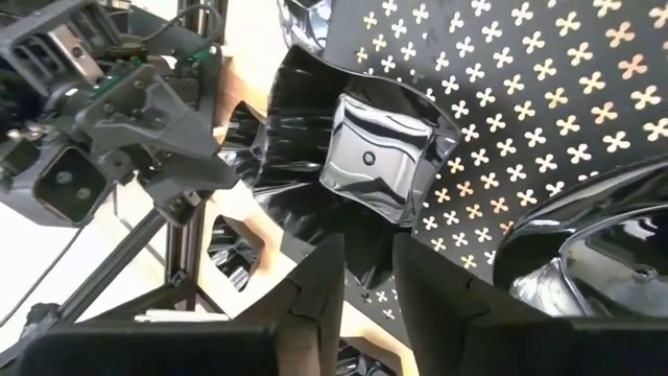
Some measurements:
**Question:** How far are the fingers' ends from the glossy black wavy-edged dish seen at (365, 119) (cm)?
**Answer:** Something like 7.3 centimeters.

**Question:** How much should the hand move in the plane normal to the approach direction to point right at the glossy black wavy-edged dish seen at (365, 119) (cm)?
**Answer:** Shift 0.2 centimeters right and 3.0 centimeters up.

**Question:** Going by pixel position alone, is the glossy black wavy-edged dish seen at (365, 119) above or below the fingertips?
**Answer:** In the picture, the glossy black wavy-edged dish seen at (365, 119) is above the fingertips.

